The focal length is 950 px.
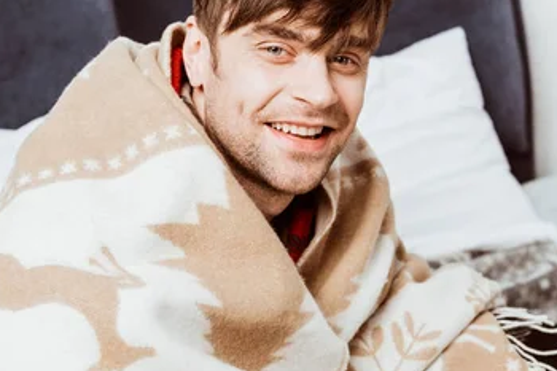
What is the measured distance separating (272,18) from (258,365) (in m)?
0.38

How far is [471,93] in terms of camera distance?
1.95 m

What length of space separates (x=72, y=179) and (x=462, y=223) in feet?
3.16

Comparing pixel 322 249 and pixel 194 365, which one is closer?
pixel 194 365

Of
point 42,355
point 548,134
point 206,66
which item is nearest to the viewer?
point 42,355

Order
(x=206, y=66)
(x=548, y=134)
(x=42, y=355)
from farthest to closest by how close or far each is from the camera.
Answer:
(x=548, y=134) > (x=206, y=66) > (x=42, y=355)

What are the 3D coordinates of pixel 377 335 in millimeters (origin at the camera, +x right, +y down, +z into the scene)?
(126, 190, 1203)

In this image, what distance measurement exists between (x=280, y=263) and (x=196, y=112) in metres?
0.24

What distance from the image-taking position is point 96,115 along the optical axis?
106 centimetres

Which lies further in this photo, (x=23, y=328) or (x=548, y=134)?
(x=548, y=134)

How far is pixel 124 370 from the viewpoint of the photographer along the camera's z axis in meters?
0.92

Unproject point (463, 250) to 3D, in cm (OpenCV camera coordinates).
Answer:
(34, 12, 173)

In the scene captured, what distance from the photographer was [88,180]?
39.7 inches

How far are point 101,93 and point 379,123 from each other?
2.76ft

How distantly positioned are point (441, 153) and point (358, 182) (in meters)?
0.60

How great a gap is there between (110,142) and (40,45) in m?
0.74

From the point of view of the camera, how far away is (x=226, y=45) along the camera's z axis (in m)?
1.10

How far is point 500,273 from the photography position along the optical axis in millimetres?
1692

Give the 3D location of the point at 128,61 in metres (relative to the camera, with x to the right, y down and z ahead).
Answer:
(-0.18, -0.14, 1.11)

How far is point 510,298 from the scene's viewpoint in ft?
5.32

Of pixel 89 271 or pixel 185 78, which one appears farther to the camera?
pixel 185 78

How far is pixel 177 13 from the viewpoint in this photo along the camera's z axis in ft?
5.96

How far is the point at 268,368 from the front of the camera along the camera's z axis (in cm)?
104
